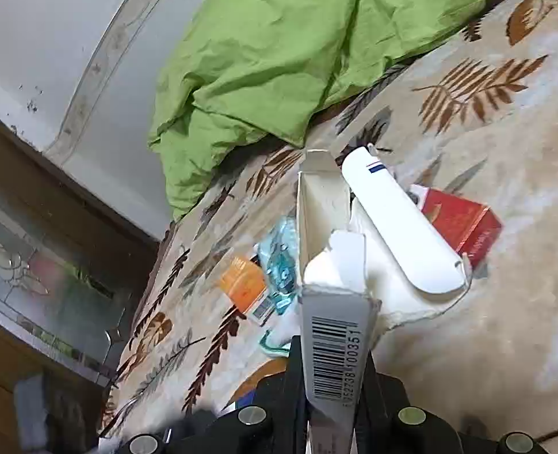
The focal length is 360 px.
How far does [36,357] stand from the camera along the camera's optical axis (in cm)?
78.9

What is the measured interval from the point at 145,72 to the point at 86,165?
459 millimetres

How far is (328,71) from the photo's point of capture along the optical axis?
0.520 m

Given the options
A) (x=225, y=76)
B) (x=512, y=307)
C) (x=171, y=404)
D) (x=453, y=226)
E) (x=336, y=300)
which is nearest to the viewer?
(x=336, y=300)

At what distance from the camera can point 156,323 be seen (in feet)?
1.911

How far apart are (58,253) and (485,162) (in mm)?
1174

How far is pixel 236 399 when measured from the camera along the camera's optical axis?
28.7 cm

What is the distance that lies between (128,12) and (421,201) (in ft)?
3.259

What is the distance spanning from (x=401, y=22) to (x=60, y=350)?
113.5cm

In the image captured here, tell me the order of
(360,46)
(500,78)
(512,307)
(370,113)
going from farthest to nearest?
1. (360,46)
2. (370,113)
3. (500,78)
4. (512,307)

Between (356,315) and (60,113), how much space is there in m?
1.359

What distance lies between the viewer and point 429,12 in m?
0.422

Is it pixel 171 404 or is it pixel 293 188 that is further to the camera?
pixel 293 188

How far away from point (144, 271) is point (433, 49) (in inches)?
43.55

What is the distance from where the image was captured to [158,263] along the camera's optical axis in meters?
0.855

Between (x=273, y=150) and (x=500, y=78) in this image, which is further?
(x=273, y=150)

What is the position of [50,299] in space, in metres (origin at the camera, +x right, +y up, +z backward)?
(-0.711, -0.202, -0.910)

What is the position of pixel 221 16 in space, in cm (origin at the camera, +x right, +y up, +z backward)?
(-12.1, 39.9, -58.2)

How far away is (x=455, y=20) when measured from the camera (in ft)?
1.338

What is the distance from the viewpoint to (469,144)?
26.1 centimetres

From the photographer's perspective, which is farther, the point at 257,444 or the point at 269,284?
the point at 269,284

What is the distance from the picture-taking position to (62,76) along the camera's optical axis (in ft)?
3.160

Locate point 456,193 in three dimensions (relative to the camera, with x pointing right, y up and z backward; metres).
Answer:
(0.133, 0.027, -0.242)
